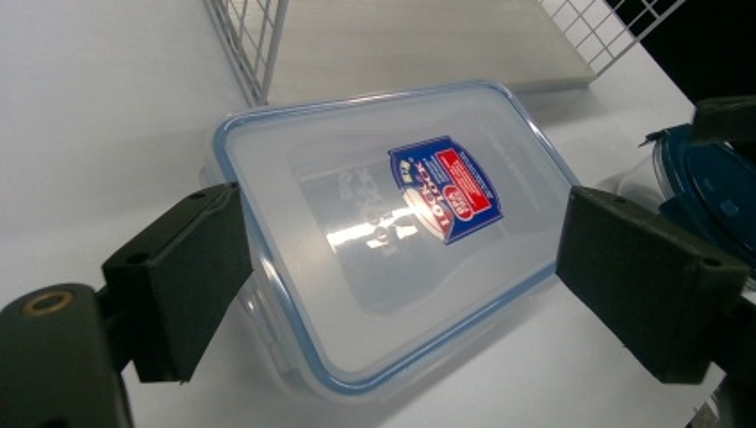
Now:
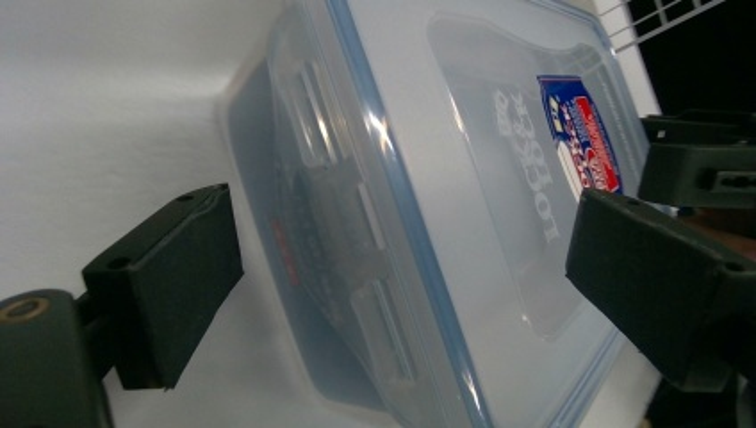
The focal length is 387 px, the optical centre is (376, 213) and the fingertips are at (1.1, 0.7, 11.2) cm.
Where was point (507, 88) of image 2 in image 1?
[353, 168]
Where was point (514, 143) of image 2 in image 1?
[355, 201]
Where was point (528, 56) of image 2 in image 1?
[382, 139]
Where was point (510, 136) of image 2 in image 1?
[352, 197]
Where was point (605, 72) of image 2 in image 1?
[496, 121]
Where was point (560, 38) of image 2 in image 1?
[431, 113]
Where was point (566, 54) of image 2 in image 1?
[435, 123]
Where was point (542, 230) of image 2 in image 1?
[382, 250]
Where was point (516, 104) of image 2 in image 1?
[360, 175]
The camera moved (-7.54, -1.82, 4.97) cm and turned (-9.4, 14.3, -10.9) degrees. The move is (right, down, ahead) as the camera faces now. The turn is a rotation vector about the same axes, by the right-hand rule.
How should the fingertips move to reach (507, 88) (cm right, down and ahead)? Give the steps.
Match in image 1: (353, 168)
Lens distortion: small
With the camera's turn undone = (353, 168) rotated by (9.4, -14.3, 10.9) degrees = (267, 85)
Shift in x = 267 − 507 = -240 px
Pixels from centre = 267 − 376 = -109 px
Depth = (focal length × move right − pixels from centre × move ahead) / shift = (387 × (-7.54) − (-109) × 4.97) / (-240) = (-2917.98 − (-541.73)) / (-240) = -2376.25 / (-240) = 9.9 cm
Right of the camera = (x − centre x) × depth / focal length = (507 − 376) × 9.9 / 387 = 3.4 cm
Down from the camera = (y − centre y) × depth / focal length = (88 − 213) × 9.9 / 387 = -3.2 cm
From the fingertips = (right, down, depth) − fingertips = (3.4, -3.2, 9.9) − (1.1, 0.7, 11.2) = (2.3, -3.9, -1.3) cm
Between the fingers? no
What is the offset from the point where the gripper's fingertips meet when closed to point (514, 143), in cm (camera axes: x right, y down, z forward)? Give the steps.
Match in image 1: (355, 201)
Lens distortion: small
With the camera's turn undone = (355, 201) rotated by (9.4, -14.3, 10.9) degrees = (263, 121)
Shift in x = 263 − 514 = -251 px
Pixels from centre = 263 − 376 = -113 px
Depth = (focal length × move right − pixels from centre × move ahead) / shift = (387 × (-7.54) − (-113) × 4.97) / (-251) = (-2917.98 − (-561.61)) / (-251) = -2356.37 / (-251) = 9.4 cm
Right of the camera = (x − centre x) × depth / focal length = (514 − 376) × 9.4 / 387 = 3.4 cm
Down from the camera = (y − centre y) × depth / focal length = (143 − 213) × 9.4 / 387 = -1.7 cm
From the fingertips = (right, down, depth) − fingertips = (3.4, -1.7, 9.4) − (1.1, 0.7, 11.2) = (2.3, -2.4, -1.8) cm
Between the fingers? no
